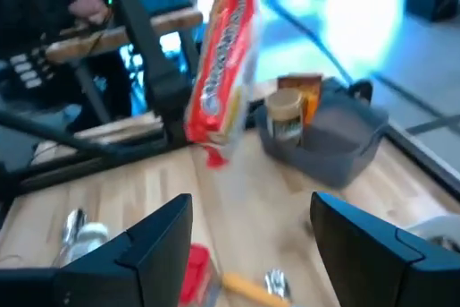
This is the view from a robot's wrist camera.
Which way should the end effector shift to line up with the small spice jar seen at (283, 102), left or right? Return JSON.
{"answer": "right"}
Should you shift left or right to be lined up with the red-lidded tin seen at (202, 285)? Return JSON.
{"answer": "left"}
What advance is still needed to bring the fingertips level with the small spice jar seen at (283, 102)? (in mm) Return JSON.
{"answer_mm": 399}
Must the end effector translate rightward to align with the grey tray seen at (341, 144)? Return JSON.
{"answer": true}
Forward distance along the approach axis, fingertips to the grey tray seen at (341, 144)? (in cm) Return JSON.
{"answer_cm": 38.6}
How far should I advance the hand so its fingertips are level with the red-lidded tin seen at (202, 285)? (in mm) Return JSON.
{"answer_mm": 153}
